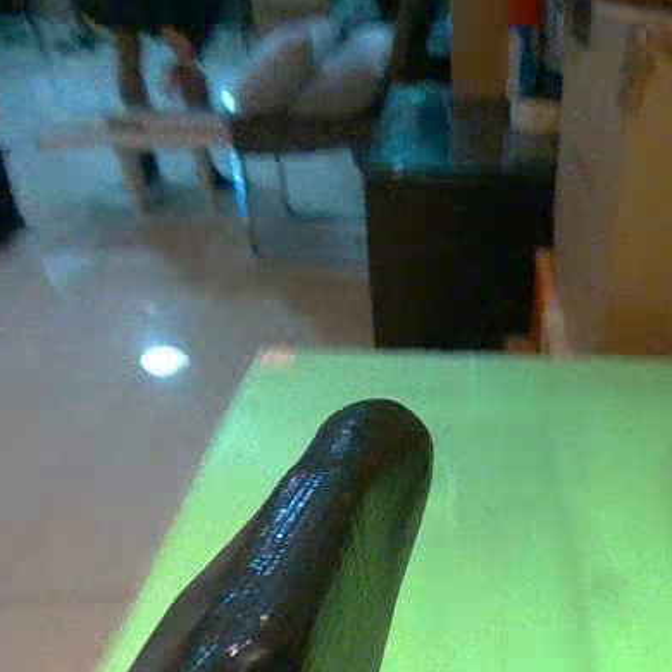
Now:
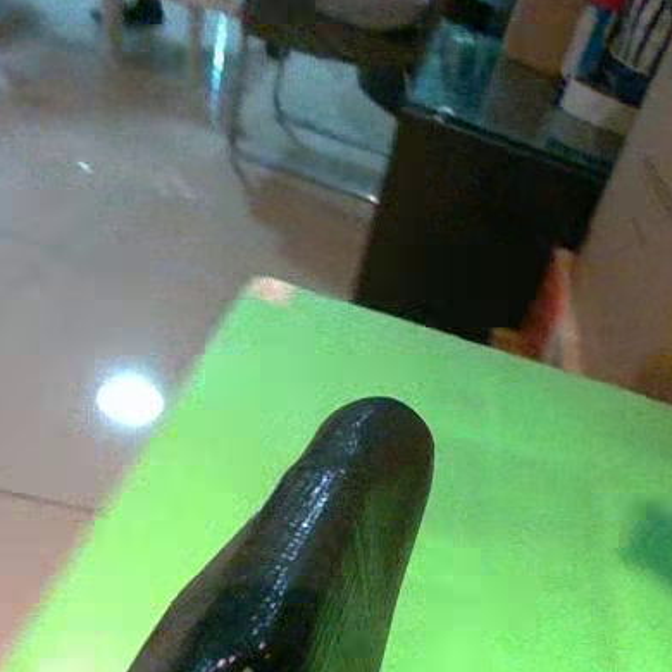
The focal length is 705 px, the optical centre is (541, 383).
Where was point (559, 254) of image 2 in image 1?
[539, 255]
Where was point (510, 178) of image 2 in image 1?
[473, 202]
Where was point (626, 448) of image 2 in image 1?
[585, 393]
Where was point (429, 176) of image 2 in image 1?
[404, 223]
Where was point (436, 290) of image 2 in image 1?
[443, 320]
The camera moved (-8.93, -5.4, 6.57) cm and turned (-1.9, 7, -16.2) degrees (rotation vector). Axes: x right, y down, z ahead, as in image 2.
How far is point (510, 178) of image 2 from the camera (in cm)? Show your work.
In image 1: (473, 202)
Lens distortion: small
With the camera's turn undone = (473, 202) rotated by (1.9, -7, 16.2) degrees = (443, 150)
Disparity in x = 443 − 510 = -67 px
Pixels from centre = 443 − 541 = -98 px
Depth = (focal length × move right − pixels from centre × move ahead) ÷ disparity = (705 × (-8.93) − (-98) × 6.57) ÷ (-67) = (-6295.65 − (-643.86)) ÷ (-67) = -5651.79 ÷ (-67) = 84.4 cm
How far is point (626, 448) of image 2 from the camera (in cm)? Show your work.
In image 1: (585, 393)
Lens distortion: small
With the camera's turn undone = (585, 393) rotated by (1.9, -7, 16.2) degrees = (499, 370)
Disparity in x = 499 − 626 = -127 px
Pixels from centre = 499 − 541 = -42 px
Depth = (focal length × move right − pixels from centre × move ahead) ÷ disparity = (705 × (-8.93) − (-42) × 6.57) ÷ (-127) = (-6295.65 − (-275.94)) ÷ (-127) = -6019.71 ÷ (-127) = 47.4 cm
